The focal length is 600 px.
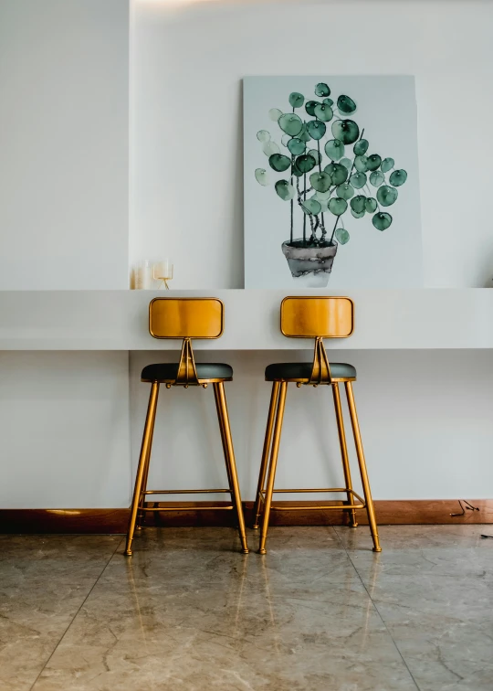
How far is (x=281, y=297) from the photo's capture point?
2.49 meters

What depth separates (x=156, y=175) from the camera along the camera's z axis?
9.87 ft

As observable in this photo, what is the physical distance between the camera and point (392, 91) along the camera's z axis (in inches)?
119

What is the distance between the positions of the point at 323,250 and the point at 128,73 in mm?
1250

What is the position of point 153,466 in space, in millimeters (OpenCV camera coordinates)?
(-448, 584, 2920)

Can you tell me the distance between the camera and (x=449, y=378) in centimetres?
296

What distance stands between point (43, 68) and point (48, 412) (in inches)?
64.2

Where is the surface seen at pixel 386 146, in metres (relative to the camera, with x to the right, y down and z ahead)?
(0.70, -0.99, 3.01)

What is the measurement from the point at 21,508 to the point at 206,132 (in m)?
2.02

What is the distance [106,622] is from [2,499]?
4.25ft

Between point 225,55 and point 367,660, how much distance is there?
2.74m

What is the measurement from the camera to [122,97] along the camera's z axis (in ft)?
9.37

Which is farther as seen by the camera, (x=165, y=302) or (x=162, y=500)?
(x=162, y=500)

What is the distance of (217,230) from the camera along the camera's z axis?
301 cm

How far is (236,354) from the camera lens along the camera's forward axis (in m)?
2.95

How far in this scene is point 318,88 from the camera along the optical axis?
3.00m

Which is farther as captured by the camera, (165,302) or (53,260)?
(53,260)

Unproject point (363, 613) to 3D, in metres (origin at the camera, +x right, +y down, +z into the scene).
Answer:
(0.35, 0.80, 1.81)

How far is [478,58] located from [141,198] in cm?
185

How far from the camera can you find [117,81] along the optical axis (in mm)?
2865
